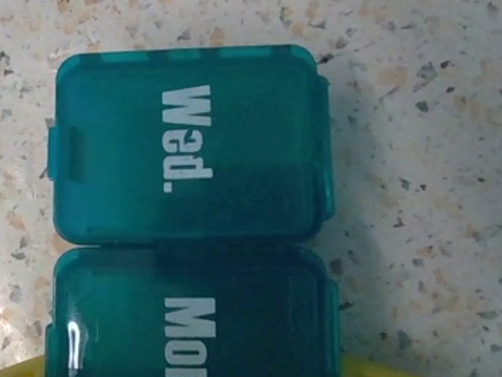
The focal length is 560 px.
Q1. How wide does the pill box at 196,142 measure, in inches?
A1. 1.1 inches

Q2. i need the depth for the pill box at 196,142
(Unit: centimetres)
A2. 7.9 centimetres

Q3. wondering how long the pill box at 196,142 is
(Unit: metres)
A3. 0.040 metres

